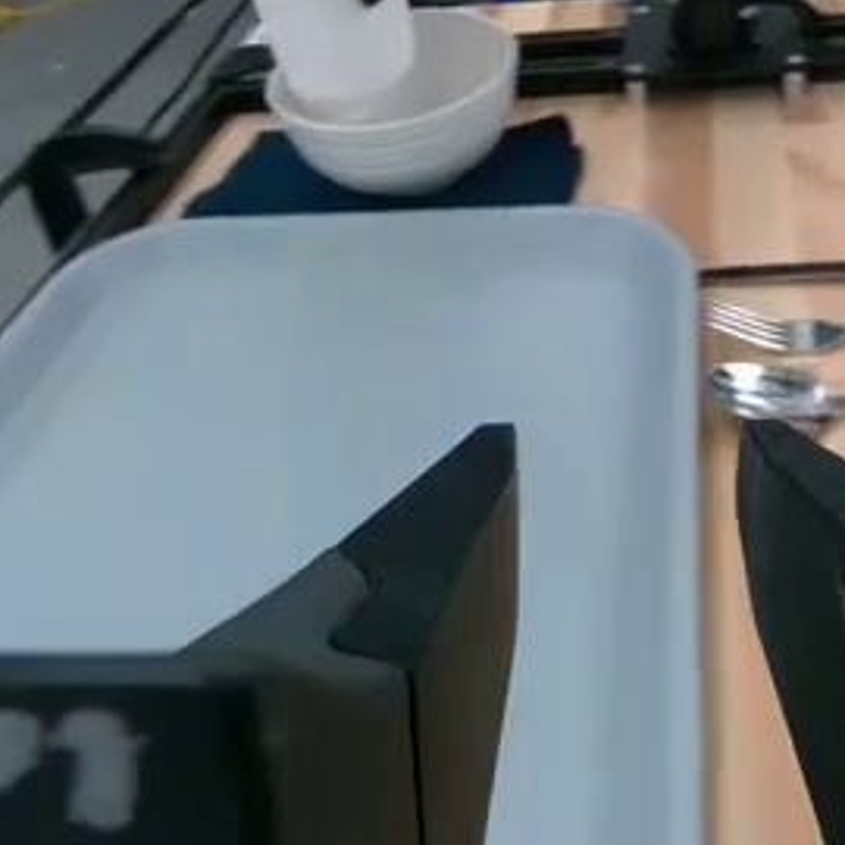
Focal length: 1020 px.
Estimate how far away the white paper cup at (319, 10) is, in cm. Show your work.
Real span ~ 8.5 cm
Endpoints: (259, 13), (409, 8)
Span in the image = sqrt((409 - 259)**2 + (13 - 8)**2) = 150 px
Depth = focal length * real span / span in the image = 1020 * 8.5 / 150 = 57.8 cm
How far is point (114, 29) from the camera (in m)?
3.374
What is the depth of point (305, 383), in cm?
49.5
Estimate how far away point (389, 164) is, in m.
0.580
